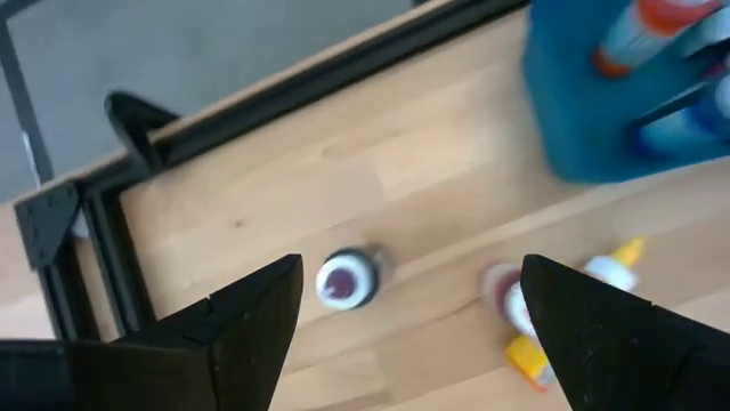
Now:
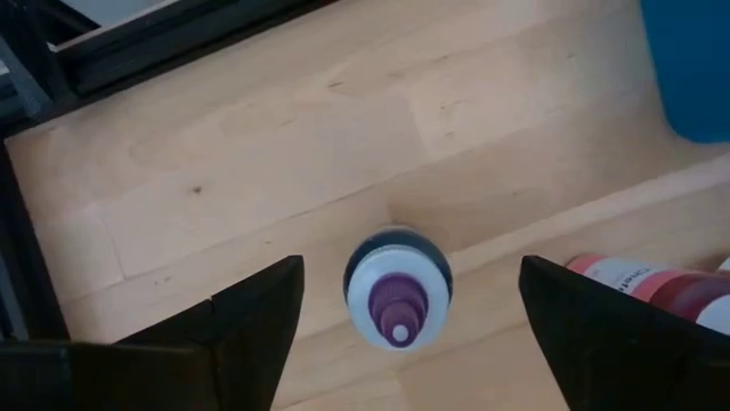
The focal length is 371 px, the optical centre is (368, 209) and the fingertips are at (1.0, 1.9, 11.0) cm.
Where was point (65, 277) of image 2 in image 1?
[155, 283]
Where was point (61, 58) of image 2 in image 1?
[156, 146]
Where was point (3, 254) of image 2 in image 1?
[122, 267]
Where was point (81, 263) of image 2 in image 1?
[165, 274]
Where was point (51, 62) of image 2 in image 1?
[152, 148]
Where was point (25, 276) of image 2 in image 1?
[133, 282]
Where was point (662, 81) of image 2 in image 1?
[547, 141]
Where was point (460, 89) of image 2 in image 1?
[409, 153]
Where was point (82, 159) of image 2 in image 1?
[167, 206]
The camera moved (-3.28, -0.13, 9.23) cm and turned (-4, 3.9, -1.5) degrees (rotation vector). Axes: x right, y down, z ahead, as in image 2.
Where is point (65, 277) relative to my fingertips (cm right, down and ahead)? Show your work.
In image 1: (155, 283)
Lens distortion: small
Without the rotation = (155, 283) rotated by (4, -3.9, 1.5) degrees = (121, 253)
Shift in x = 121 − 65 = 56 px
Pixels from centre = 121 − 368 = -247 px
Depth = (focal length × move right − pixels from centre × move ahead) / shift = (371 × (-3.28) − (-247) × 9.23) / 56 = (-1216.88 − (-2279.81)) / 56 = 1062.93 / 56 = 19.0 cm
Right of the camera ≈ -15.8 cm
Down from the camera ≈ 3.5 cm
From the fingertips = (right, down, depth) − fingertips = (-15.8, 3.5, 19.0) − (1.0, 1.9, 11.0) = (-16.8, 1.6, 8.0) cm
Would closing now pinch that exact spot? no
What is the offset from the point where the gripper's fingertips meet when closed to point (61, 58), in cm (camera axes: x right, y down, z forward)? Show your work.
In image 1: (156, 146)
Lens distortion: small
Without the rotation = (156, 146) rotated by (4, -3.9, 1.5) degrees = (120, 109)
Shift in x = 120 − 61 = 59 px
Pixels from centre = 120 − 368 = -248 px
Depth = (focal length × move right − pixels from centre × move ahead) / shift = (371 × (-3.28) − (-248) × 9.23) / 59 = (-1216.88 − (-2289.04)) / 59 = 1072.16 / 59 = 18.2 cm
Right of the camera ≈ -15.3 cm
Down from the camera ≈ -7.5 cm
From the fingertips = (right, down, depth) − fingertips = (-15.3, -7.5, 18.2) − (1.0, 1.9, 11.0) = (-16.3, -9.4, 7.2) cm
Would closing now pinch that exact spot? no
